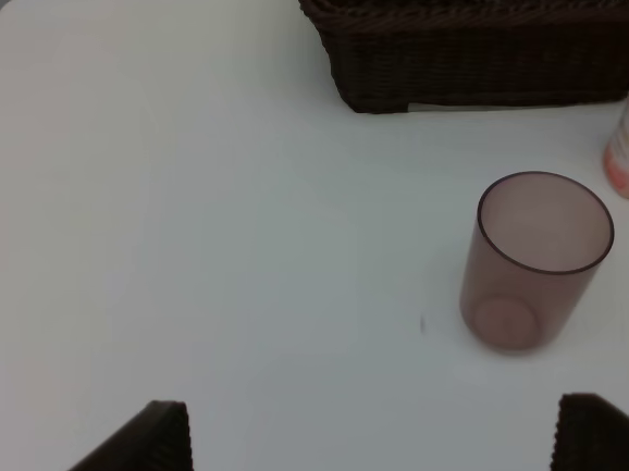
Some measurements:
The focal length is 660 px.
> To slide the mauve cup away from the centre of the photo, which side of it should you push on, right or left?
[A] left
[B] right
A
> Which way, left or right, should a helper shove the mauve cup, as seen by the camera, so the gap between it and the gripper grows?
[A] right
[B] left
A
